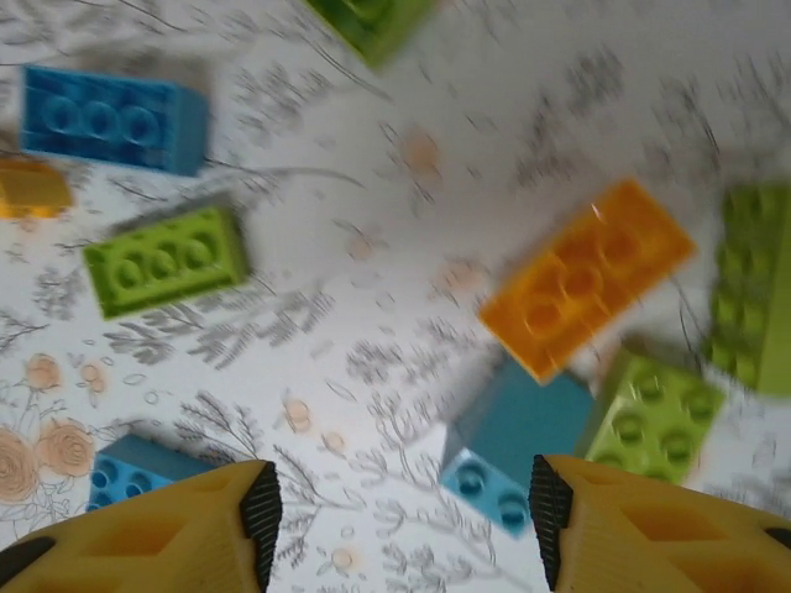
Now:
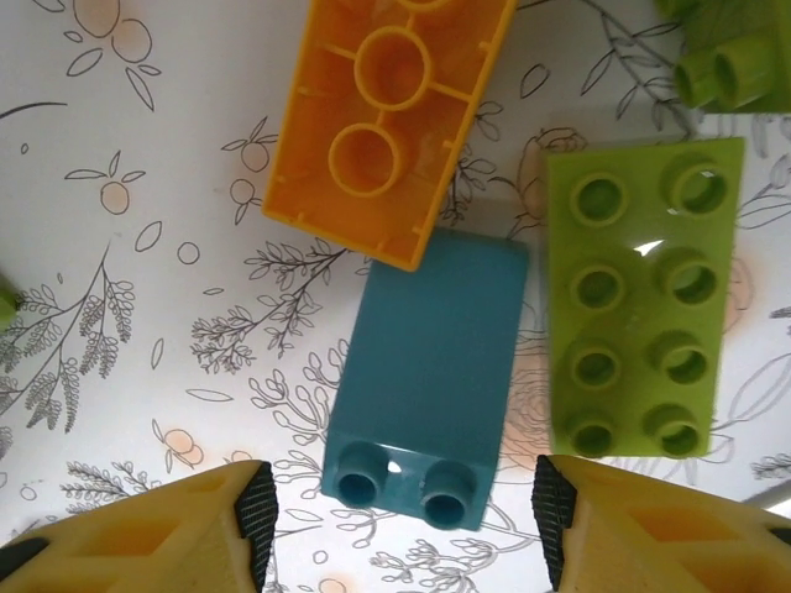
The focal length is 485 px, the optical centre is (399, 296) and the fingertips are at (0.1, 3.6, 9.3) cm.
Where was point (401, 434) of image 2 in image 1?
[506, 468]
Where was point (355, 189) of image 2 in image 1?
[532, 330]
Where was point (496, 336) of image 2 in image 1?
[568, 438]
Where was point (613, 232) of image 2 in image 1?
[650, 409]
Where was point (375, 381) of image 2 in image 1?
[498, 433]
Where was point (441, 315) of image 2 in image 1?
[541, 412]
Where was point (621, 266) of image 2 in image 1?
[647, 428]
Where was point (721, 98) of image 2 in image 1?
[726, 367]
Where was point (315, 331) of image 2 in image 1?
[437, 382]
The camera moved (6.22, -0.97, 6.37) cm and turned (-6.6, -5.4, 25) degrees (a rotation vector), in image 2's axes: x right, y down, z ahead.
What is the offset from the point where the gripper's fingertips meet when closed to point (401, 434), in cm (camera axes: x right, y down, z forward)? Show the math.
Match in image 1: (506, 468)
Lens distortion: small
Without the rotation = (506, 468) rotated by (6.6, 5.4, -25) degrees = (602, 343)
Shift in x = 602 − 401 = 201 px
Pixels from centre = 602 − 399 = 203 px
Depth = (focal length × move right − pixels from centre × move ahead) ÷ shift = (485 × 6.22 − 203 × 6.37) ÷ 201 = (3016.7 − 1293.11) ÷ 201 = 1723.59 ÷ 201 = 8.6 cm
Right of the camera = (x − centre x) × depth ÷ focal length = (401 − 399) × 8.6 ÷ 485 = 0.0 cm
Down from the camera = (y − centre y) × depth ÷ focal length = (434 − 296) × 8.6 ÷ 485 = 2.4 cm
Offset = (right, down, depth) − fingertips = (0.0, 2.4, 8.6) − (0.1, 3.6, 9.3) = (-0.1, -1.2, -0.7) cm
Would the fingertips close on that exact spot? maybe
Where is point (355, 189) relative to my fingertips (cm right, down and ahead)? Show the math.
Match in image 1: (532, 330)
Lens distortion: small
Without the rotation = (532, 330) rotated by (6.6, 5.4, -25) degrees = (572, 204)
Shift in x = 572 − 355 = 217 px
Pixels from centre = 572 − 399 = 173 px
Depth = (focal length × move right − pixels from centre × move ahead) ÷ shift = (485 × 6.22 − 173 × 6.37) ÷ 217 = (3016.7 − 1102.01) ÷ 217 = 1914.69 ÷ 217 = 8.8 cm
Right of the camera = (x − centre x) × depth ÷ focal length = (355 − 399) × 8.8 ÷ 485 = -0.8 cm
Down from the camera = (y − centre y) × depth ÷ focal length = (189 − 296) × 8.8 ÷ 485 = -1.9 cm
Offset = (right, down, depth) − fingertips = (-0.8, -1.9, 8.8) − (0.1, 3.6, 9.3) = (-0.9, -5.5, -0.5) cm
Would the fingertips close on that exact spot? no
